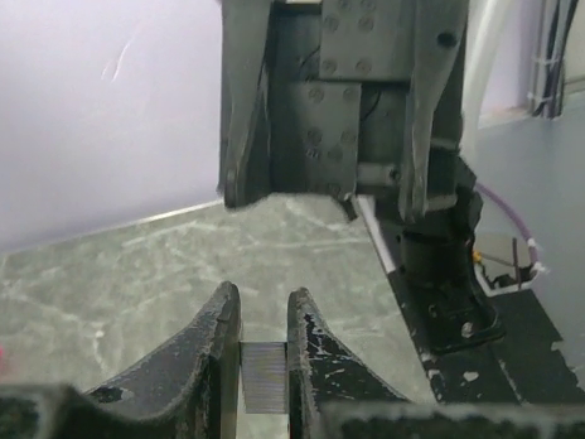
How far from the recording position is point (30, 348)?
0.594 metres

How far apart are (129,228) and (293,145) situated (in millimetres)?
548

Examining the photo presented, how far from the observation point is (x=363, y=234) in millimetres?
633

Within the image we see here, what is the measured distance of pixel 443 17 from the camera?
8.16 inches

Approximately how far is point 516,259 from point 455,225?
0.116m

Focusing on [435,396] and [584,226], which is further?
[584,226]

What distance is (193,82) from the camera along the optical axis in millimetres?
702

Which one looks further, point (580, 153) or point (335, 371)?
point (580, 153)

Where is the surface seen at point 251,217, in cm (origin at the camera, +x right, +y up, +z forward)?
(-5.3, 0.2, 70.4)

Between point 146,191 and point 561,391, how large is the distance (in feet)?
1.914

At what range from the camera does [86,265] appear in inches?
27.31

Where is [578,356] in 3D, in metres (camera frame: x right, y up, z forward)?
(0.241, -0.115, 0.453)

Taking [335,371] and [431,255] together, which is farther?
[431,255]

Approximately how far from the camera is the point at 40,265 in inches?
28.07

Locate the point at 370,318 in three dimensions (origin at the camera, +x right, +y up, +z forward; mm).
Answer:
(76, -97, 533)

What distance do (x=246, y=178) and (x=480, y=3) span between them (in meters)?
0.350

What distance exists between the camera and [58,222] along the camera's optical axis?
2.610 feet

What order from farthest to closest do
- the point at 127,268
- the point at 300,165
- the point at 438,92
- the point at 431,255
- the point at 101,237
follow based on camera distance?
the point at 101,237, the point at 127,268, the point at 431,255, the point at 300,165, the point at 438,92

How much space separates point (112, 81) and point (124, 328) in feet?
1.021

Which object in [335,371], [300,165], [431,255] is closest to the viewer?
[335,371]

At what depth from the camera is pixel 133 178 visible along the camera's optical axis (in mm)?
770

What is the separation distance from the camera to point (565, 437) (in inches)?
1.28

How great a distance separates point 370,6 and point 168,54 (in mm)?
502
